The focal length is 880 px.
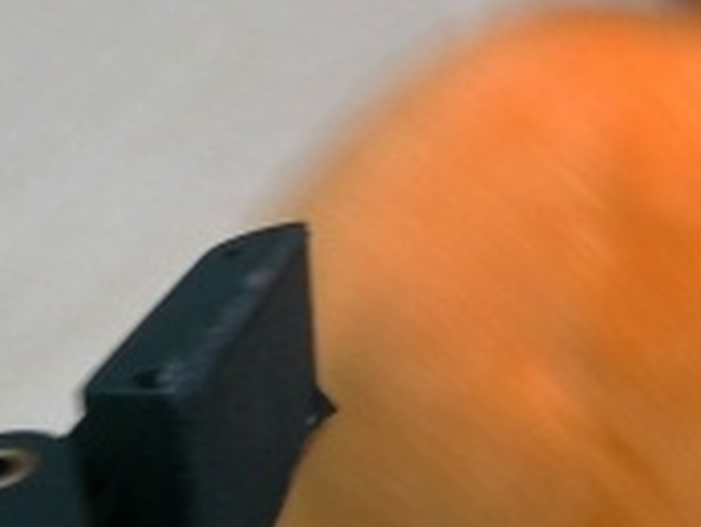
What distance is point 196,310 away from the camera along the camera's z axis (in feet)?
0.263

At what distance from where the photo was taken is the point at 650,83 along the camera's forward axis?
0.385ft

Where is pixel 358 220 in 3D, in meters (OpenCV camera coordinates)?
(0.001, -0.005, 0.105)

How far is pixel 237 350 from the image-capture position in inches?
3.01

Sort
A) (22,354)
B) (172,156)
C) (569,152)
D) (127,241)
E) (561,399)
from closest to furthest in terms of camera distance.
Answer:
(561,399), (569,152), (22,354), (127,241), (172,156)

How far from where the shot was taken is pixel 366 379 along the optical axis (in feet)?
0.321

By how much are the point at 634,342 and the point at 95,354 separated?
167 millimetres

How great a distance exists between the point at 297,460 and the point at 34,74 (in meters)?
0.252

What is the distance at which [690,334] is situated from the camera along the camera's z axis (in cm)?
9.2

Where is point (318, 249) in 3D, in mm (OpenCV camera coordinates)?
(-3, -2, 106)

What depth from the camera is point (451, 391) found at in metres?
0.095

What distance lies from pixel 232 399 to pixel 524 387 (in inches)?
1.32

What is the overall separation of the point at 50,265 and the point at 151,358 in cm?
19.0

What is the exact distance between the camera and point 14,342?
0.776ft

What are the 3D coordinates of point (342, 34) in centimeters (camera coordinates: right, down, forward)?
(-0.2, -8.1, 31.4)

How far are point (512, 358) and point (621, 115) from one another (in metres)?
0.042

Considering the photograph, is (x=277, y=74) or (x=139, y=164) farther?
(x=277, y=74)

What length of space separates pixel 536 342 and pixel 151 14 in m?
0.269

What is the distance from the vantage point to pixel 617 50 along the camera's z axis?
120mm

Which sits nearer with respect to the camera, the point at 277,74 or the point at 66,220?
the point at 66,220

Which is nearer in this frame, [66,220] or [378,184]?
[378,184]

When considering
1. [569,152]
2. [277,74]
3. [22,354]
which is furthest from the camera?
[277,74]

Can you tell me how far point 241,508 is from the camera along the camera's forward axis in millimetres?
79
